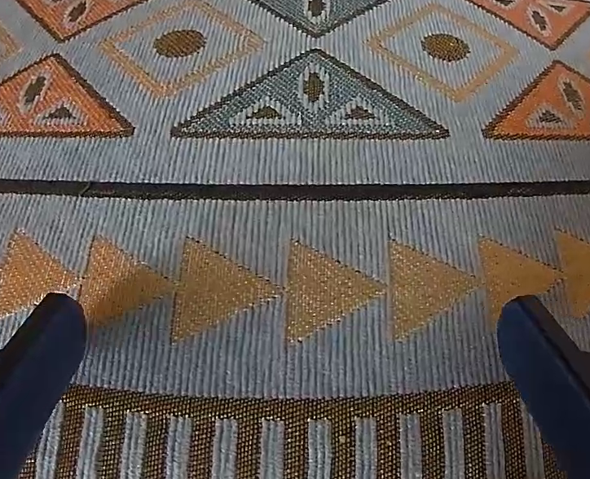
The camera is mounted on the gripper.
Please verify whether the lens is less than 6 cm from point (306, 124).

no

